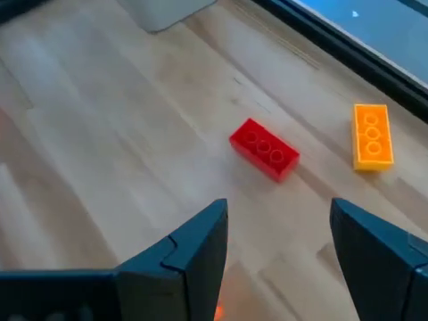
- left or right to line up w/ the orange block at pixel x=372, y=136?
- right
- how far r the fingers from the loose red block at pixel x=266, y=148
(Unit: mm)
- 177 millimetres
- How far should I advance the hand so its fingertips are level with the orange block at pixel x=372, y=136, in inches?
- 7.0 inches
